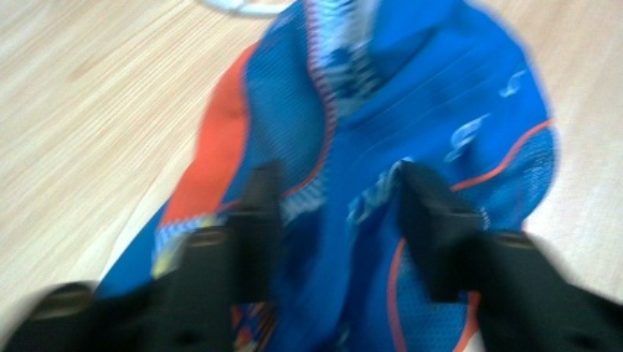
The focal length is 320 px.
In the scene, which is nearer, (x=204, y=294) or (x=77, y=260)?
(x=204, y=294)

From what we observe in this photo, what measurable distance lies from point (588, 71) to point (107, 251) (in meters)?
0.306

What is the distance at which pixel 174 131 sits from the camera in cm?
18.9

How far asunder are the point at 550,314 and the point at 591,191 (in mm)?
170

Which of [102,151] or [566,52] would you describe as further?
[566,52]

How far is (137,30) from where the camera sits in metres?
0.217

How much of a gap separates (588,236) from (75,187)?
278 mm

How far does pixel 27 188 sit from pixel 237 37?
15.2cm

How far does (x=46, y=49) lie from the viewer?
0.210m

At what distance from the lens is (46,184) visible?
0.176 metres

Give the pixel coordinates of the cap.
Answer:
(412,109)

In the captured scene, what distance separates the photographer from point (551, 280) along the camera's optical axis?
5.8 cm

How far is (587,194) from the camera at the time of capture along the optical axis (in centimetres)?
17.4

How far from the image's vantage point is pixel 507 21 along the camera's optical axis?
21.9 centimetres

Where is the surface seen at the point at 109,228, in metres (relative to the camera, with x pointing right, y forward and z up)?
(-0.107, 0.168, -0.027)

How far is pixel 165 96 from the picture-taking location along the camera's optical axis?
19.8cm

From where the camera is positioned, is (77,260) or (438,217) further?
(77,260)

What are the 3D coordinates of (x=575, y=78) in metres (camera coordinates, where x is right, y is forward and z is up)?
(0.168, 0.202, 0.063)
